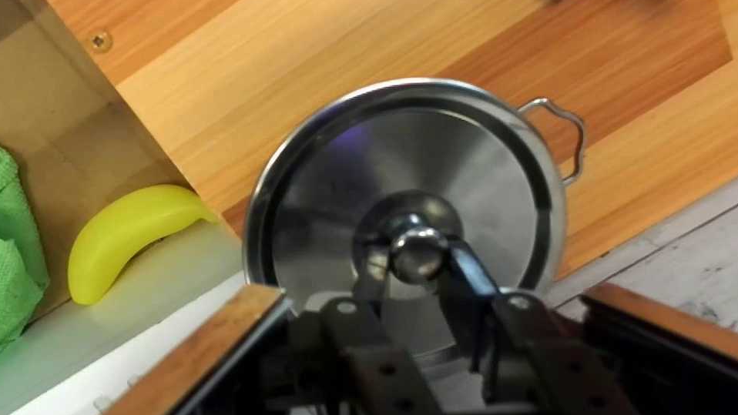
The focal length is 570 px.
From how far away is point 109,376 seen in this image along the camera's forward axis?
23.9cm

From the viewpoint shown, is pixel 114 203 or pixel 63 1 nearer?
pixel 63 1

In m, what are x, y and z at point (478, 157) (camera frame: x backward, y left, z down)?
(-0.171, -0.032, -0.015)

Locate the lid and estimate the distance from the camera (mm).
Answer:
(406,162), 167 mm

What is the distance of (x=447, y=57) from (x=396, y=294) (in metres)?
0.09

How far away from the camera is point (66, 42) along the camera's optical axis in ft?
0.87

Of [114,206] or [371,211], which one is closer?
[371,211]

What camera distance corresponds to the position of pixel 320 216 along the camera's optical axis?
0.553 ft

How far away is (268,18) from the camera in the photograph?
0.639 feet

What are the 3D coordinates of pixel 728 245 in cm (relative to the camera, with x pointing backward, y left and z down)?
(-22.8, -13.7, 1.5)

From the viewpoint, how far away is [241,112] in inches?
8.03

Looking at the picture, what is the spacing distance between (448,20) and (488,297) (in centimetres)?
11.3

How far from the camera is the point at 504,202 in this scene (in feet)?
0.58

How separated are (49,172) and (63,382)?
0.12 m

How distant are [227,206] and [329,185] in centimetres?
6.6

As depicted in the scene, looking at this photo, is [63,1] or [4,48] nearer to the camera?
[63,1]

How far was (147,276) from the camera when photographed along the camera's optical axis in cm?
29.0

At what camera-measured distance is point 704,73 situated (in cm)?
23.1
